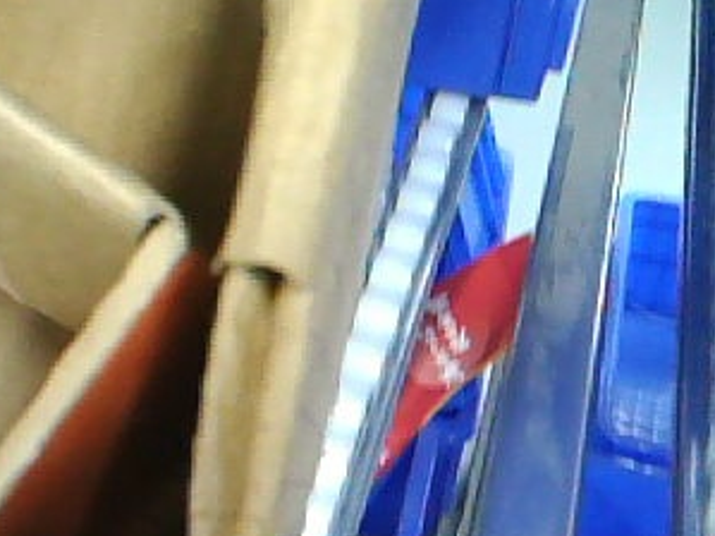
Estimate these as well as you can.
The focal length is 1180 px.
**Which object has the greater depth, the point at [297, 147] or the point at [173, 72]?**
The point at [173, 72], it's more distant.

**Estimate depth: the point at [333, 305].**
It's about 0.118 m away.

**I'd like the distance from the camera to the point at [223, 163].**
Approximately 0.292 m.

**Depth to the point at [175, 142], please.**
The point at [175, 142] sits about 0.293 m away.

**Give an estimate of the distance between the point at [223, 163] and the point at [175, 142].**
Estimated: 0.013 m.

**Tell me how far it is between the point at [297, 147] and the point at [173, 72].**
approx 0.203 m

**Depth of the point at [51, 94] from the viewer?**
Looks like 0.293 m.

**how far away is the point at [137, 113] from the camera in this shot**
0.292 m.

